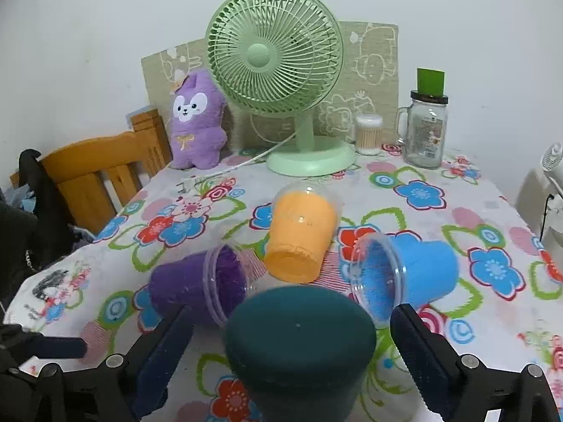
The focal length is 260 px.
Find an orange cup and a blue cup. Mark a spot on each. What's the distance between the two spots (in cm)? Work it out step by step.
Orange cup: pixel (306, 213), depth ≈ 24.5 cm
Blue cup: pixel (393, 266), depth ≈ 16.8 cm
Difference in the image plane ≈ 7.0 cm
Depth difference = 24.5 - 16.8 = 7.7 cm
Straight-line distance = sqrt(difference in the image plane^2 + depth difference^2) = sqrt(7.0^2 + 7.7^2) = 10.4 cm
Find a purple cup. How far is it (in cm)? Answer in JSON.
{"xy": [214, 280], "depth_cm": 18.0}
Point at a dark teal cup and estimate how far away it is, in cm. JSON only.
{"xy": [299, 345], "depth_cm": 9.3}
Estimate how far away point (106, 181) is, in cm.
67.8
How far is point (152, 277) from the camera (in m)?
0.208
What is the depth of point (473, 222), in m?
0.301
